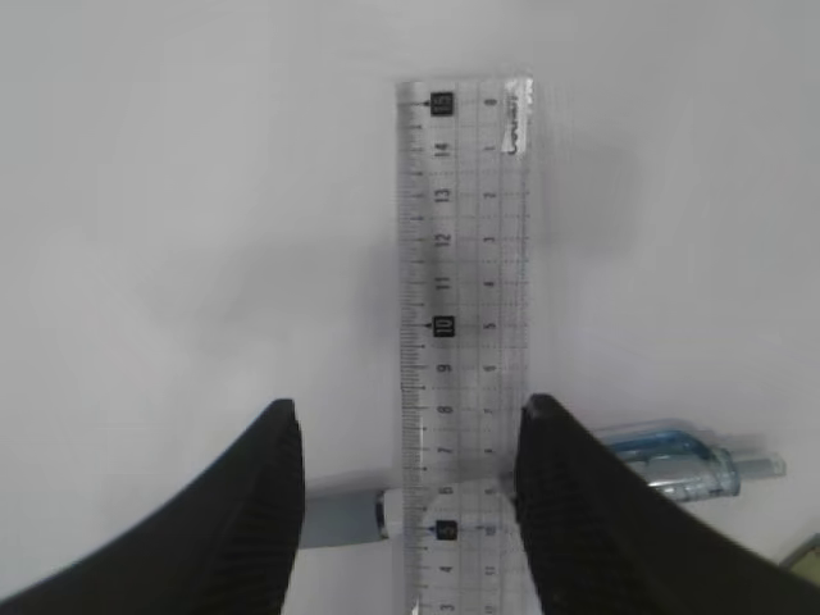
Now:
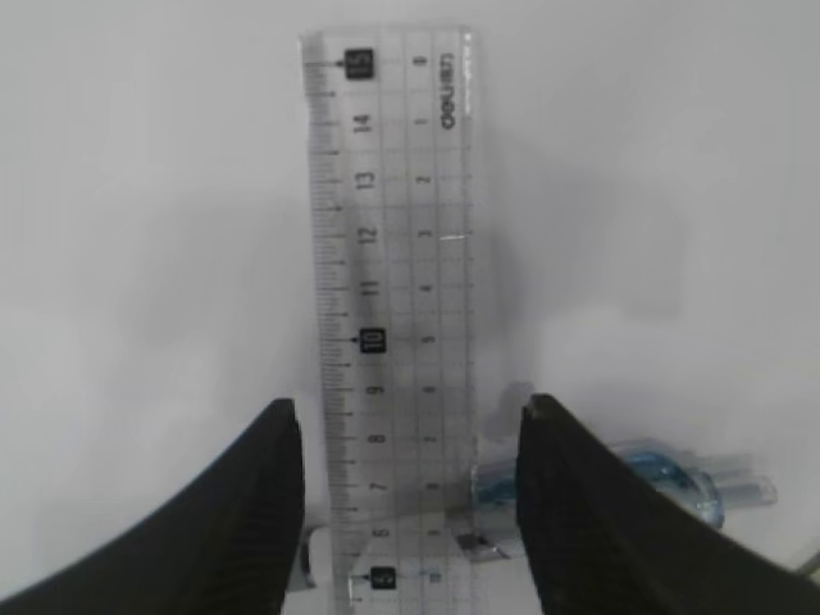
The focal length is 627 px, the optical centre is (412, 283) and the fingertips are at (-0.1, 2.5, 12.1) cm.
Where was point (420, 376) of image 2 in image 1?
[482, 357]
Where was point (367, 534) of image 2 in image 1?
[434, 491]
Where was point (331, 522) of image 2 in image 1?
[403, 480]
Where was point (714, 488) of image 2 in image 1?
[731, 462]
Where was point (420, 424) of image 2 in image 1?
[481, 398]
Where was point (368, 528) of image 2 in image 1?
[435, 486]
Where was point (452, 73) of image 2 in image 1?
[517, 111]
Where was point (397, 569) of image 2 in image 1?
[459, 522]
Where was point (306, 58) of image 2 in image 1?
[400, 99]
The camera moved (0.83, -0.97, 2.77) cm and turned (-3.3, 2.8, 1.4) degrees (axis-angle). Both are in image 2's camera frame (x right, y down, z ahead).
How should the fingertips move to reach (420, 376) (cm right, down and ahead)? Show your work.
Match in image 1: (482, 357)
Lens distortion: small
With the camera's turn undone = (482, 357) rotated by (3.3, -2.8, -1.4) degrees = (452, 319)
Parallax in y = 319 − 376 = -57 px
Pixels from centre = 319 − 283 = 36 px
Depth = (focal length × move down − pixels from centre × move ahead) / parallax = (627 × (-0.97) − 36 × 2.77) / (-57) = (-608.19 − 99.72) / (-57) = -707.91 / (-57) = 12.4 cm
Right of the camera = (x − centre x) × depth / focal length = (420 − 412) × 12.4 / 627 = 0.2 cm
Down from the camera = (y − centre y) × depth / focal length = (376 − 283) × 12.4 / 627 = 1.8 cm
From the fingertips = (right, down, depth) − fingertips = (0.2, 1.8, 12.4) − (-0.1, 2.5, 12.1) = (0.3, -0.7, 0.3) cm
If I closed now, would that point be between the fingertips? maybe
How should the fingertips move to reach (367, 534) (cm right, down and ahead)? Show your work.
Match in image 1: (434, 491)
Lens distortion: small
With the camera's turn undone = (434, 491) rotated by (3.3, -2.8, -1.4) degrees = (408, 451)
Parallax in y = 451 − 534 = -83 px
Pixels from centre = 451 − 283 = 168 px
Depth = (focal length × move down − pixels from centre × move ahead) / parallax = (627 × (-0.97) − 168 × 2.77) / (-83) = (-608.19 − 465.36) / (-83) = -1073.55 / (-83) = 12.9 cm
Right of the camera = (x − centre x) × depth / focal length = (367 − 412) × 12.9 / 627 = -0.9 cm
Down from the camera = (y − centre y) × depth / focal length = (534 − 283) × 12.9 / 627 = 5.2 cm
From the fingertips = (right, down, depth) − fingertips = (-0.9, 5.2, 12.9) − (-0.1, 2.5, 12.1) = (-0.8, 2.7, 0.8) cm
If I closed now, would that point be between the fingertips? no
